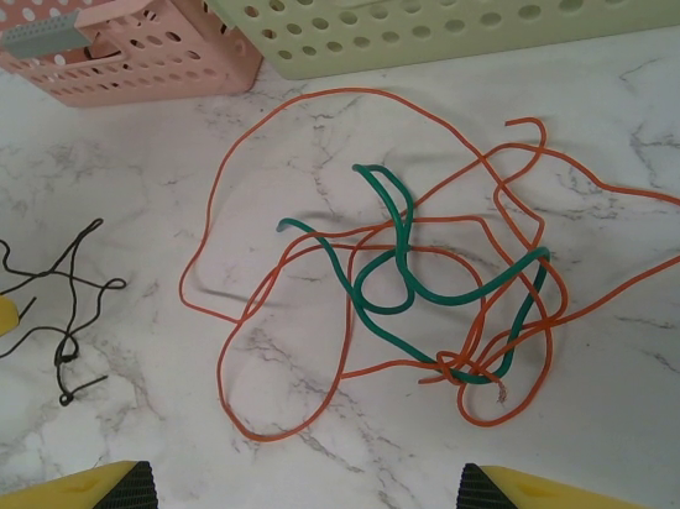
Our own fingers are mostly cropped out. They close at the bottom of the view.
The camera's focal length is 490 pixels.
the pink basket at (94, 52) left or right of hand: left
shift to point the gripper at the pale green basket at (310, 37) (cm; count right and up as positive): 0.1, 8.4
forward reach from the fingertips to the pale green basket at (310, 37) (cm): 19.8
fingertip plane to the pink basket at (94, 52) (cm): 25.3
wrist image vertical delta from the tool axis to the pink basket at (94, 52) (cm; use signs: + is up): 8.0
